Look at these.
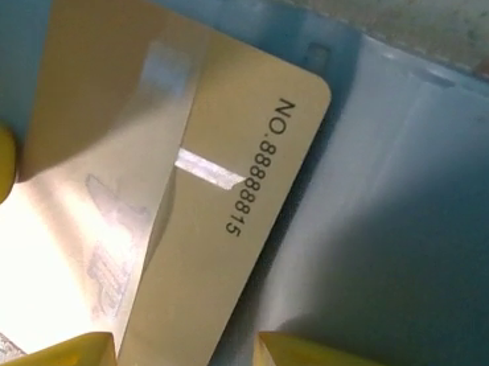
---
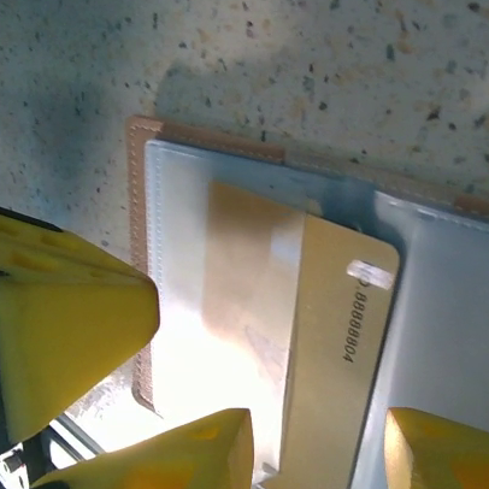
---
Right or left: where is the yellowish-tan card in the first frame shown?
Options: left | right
left
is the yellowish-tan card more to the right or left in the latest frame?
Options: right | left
right
